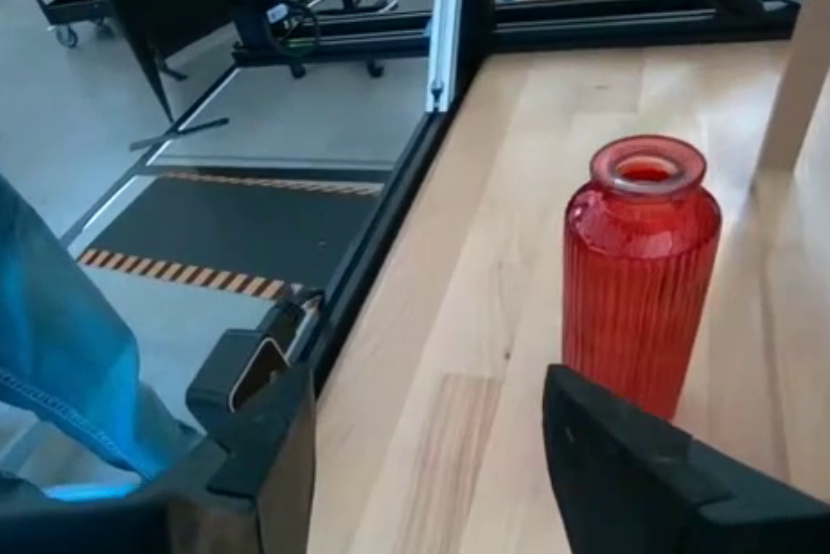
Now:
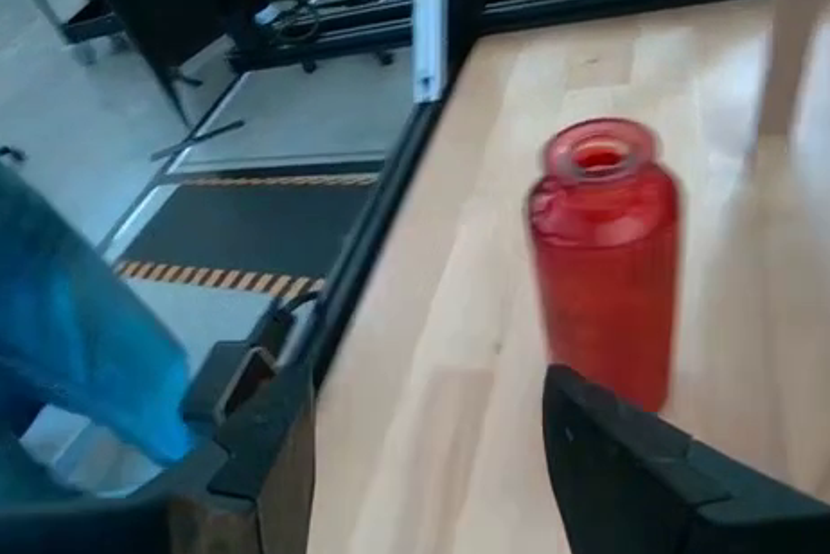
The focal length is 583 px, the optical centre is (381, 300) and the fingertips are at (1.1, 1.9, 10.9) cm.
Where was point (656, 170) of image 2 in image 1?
[700, 189]
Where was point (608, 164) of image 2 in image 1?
[653, 179]
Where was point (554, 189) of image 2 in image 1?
[597, 198]
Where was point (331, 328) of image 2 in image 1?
[336, 327]
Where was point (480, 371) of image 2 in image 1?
[488, 377]
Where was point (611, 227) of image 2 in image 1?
[649, 240]
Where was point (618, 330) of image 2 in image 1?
[641, 341]
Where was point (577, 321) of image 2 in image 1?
[600, 329]
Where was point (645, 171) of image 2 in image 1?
[690, 189]
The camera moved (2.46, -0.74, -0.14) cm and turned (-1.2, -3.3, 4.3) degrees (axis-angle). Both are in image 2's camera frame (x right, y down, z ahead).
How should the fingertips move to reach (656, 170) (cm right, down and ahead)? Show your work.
Match in image 1: (700, 189)
Lens distortion: small
Without the rotation = (700, 189) rotated by (1.2, 3.3, -4.3) degrees = (737, 146)
Shift in x = 737 - 656 = 81 px
Pixels from centre = 737 - 381 = 356 px
Depth = (focal length · move right - pixels from centre · move ahead) / shift = (583 · 2.46 - 356 · (-0.14)) / 81 = (1434.18 - (-49.84)) / 81 = 1484.02 / 81 = 18.3 cm
Right of the camera = (x - centre x) · depth / focal length = (656 - 381) · 18.3 / 583 = 8.6 cm
Down from the camera = (y - centre y) · depth / focal length = (170 - 300) · 18.3 / 583 = -4.1 cm
From the fingertips = (right, down, depth) - fingertips = (8.6, -4.1, 18.3) - (1.1, 1.9, 10.9) = (7.5, -6.0, 7.4) cm
Between the fingers? no
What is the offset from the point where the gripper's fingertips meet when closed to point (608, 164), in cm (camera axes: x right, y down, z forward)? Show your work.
Match in image 1: (653, 179)
Lens distortion: small
Without the rotation = (653, 179) rotated by (1.2, 3.3, -4.3) degrees = (686, 140)
Shift in x = 686 - 608 = 78 px
Pixels from centre = 686 - 381 = 305 px
Depth = (focal length · move right - pixels from centre · move ahead) / shift = (583 · 2.46 - 305 · (-0.14)) / 78 = (1434.18 - (-42.7)) / 78 = 1476.88 / 78 = 18.9 cm
Right of the camera = (x - centre x) · depth / focal length = (608 - 381) · 18.9 / 583 = 7.4 cm
Down from the camera = (y - centre y) · depth / focal length = (164 - 300) · 18.9 / 583 = -4.4 cm
From the fingertips = (right, down, depth) - fingertips = (7.4, -4.4, 18.9) - (1.1, 1.9, 10.9) = (6.3, -6.3, 8.0) cm
Between the fingers? no
